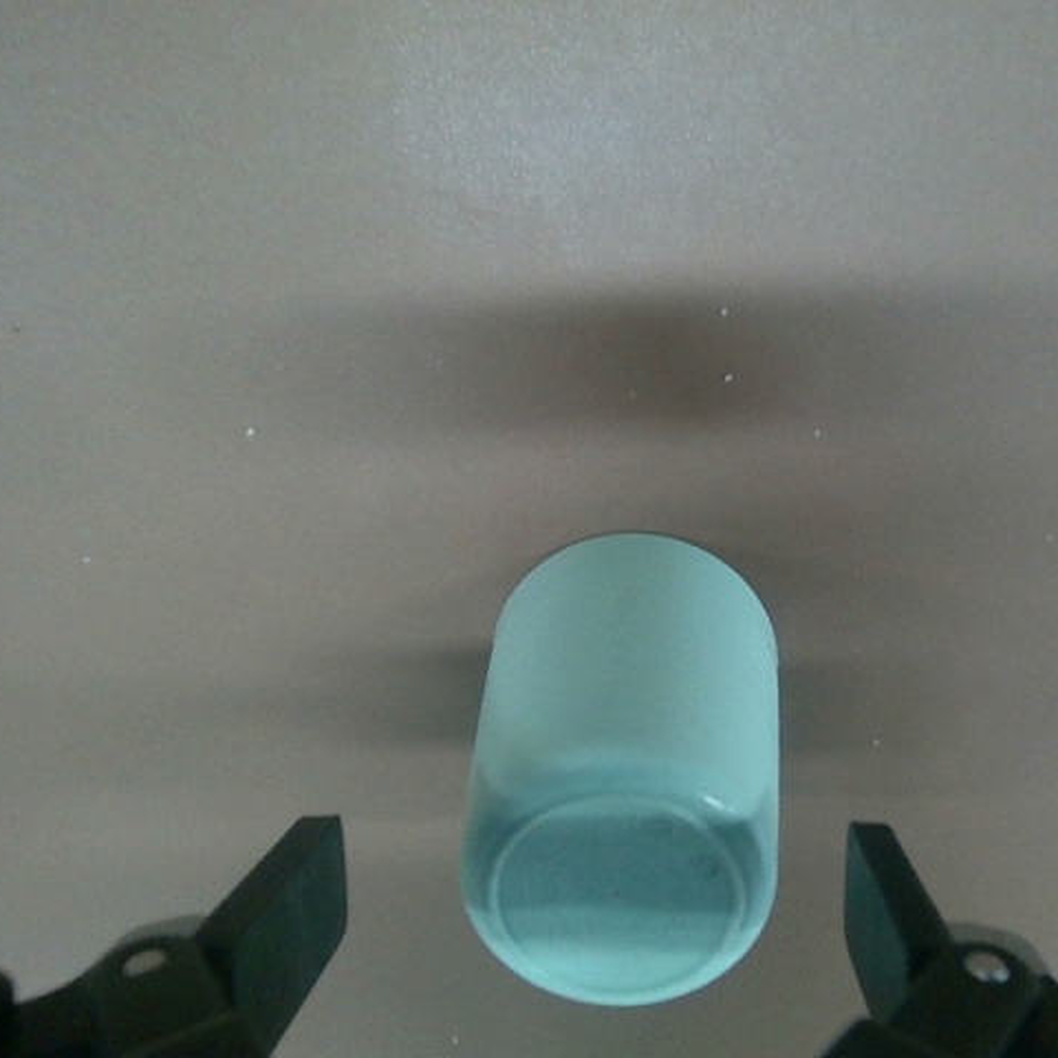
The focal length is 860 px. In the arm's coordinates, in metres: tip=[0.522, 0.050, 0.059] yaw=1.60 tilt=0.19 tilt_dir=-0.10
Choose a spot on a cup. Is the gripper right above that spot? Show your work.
Cup: at (622, 783)
Spot straight below the gripper: (603, 842)
Gap right in the picture ≈ 0.005 m
Gap up in the picture ≈ 0.027 m
Picture right, in the arm's axes = (cos(yaw), sin(yaw)) = (cos(1.60), sin(1.60)) = (-0.029, 1.000)
Picture up, in the arm's axes = (-sin(yaw), cos(yaw)) = (-1.000, -0.029)
Move = gap right × picture right + gap up × picture up = 0.005 × (-0.029, 1.000) + 0.027 × (-1.000, -0.029) = (-0.027, 0.004) m
Target = tip + move = (0.522, 0.050) + (-0.027, 0.004) = (0.495, 0.054) m
Distance to move = √((-0.027)² + 0.004²) = 0.027 m
Lined up (within 0.02 m)? 0.027 ≥ 0.02, so no
